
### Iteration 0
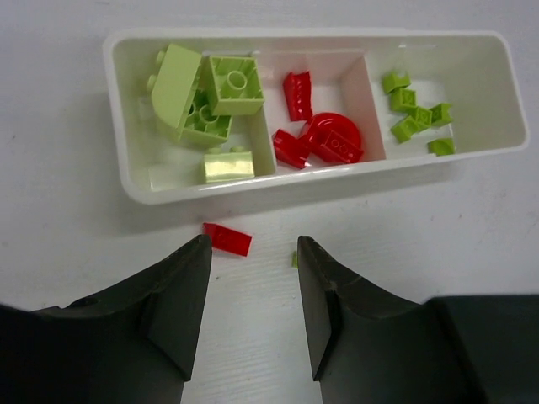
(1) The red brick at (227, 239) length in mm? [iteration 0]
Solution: Roughly 34 mm.

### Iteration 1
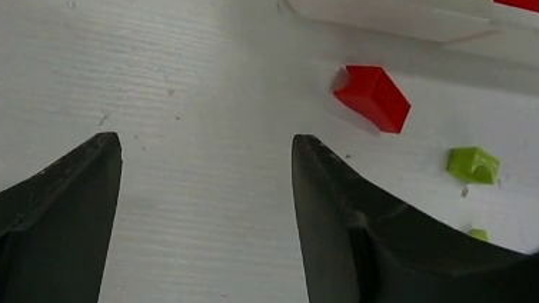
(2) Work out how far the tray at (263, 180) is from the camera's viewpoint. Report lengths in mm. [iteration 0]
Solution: Roughly 188 mm.
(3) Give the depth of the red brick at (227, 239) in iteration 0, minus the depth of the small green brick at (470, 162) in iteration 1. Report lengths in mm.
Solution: -35 mm.
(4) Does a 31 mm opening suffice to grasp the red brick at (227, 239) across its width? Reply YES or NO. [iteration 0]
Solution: YES.
